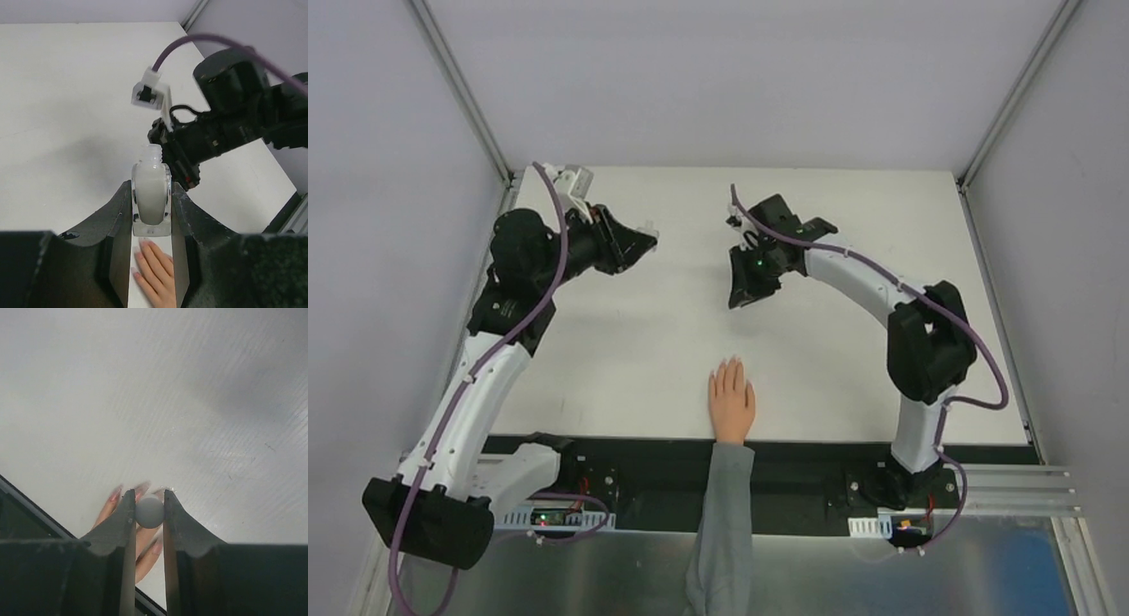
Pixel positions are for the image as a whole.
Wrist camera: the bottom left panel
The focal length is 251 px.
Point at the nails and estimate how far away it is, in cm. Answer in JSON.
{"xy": [115, 494], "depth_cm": 28.9}
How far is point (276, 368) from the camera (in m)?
0.178
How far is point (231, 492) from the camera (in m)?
0.231
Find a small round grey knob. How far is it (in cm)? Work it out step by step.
Position in the image: (149, 512)
Edges: (149, 494), (149, 528)
Size in the image = 528 - 494 = 34 px
True size: about 1.7 cm
Depth = focal length * true size / size in the image = 251 * 1.7 / 34 = 12.5 cm
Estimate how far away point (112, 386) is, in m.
0.241
